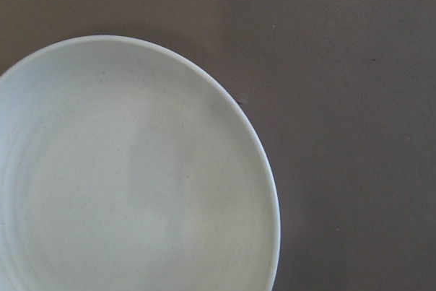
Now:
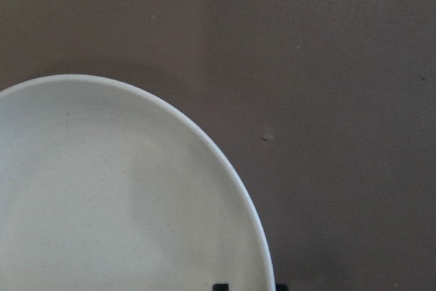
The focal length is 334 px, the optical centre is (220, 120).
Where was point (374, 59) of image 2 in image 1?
[335, 41]
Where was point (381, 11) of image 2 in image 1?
[345, 1]
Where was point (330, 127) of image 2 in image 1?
[296, 95]
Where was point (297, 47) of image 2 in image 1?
[274, 26]
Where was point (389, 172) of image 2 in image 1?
[339, 134]
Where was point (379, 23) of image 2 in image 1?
[342, 11]
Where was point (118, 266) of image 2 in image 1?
[111, 200]
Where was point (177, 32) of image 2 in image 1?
[174, 6]
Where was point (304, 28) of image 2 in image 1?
[281, 11]
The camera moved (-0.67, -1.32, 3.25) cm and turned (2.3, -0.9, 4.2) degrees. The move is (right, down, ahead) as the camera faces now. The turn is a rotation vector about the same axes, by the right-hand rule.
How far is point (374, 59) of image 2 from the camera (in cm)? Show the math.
In image 1: (335, 41)
Lens distortion: small
Without the rotation = (335, 41) rotated by (-2.3, 0.9, -4.2) degrees = (334, 46)
Parallax in x = 334 - 374 = -40 px
Pixels from centre = 334 - 220 = 114 px
Depth = (focal length × move right - pixels from centre × move ahead) / parallax = (334 × (-0.67) - 114 × 3.25) / (-40) = (-223.78 - 370.5) / (-40) = -594.28 / (-40) = 14.9 cm
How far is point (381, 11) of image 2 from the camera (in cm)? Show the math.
In image 1: (345, 1)
Lens distortion: small
Without the rotation = (345, 1) rotated by (-2.3, 0.9, -4.2) degrees = (341, 6)
Parallax in x = 341 - 381 = -40 px
Pixels from centre = 341 - 220 = 121 px
Depth = (focal length × move right - pixels from centre × move ahead) / parallax = (334 × (-0.67) - 121 × 3.25) / (-40) = (-223.78 - 393.25) / (-40) = -617.03 / (-40) = 15.4 cm
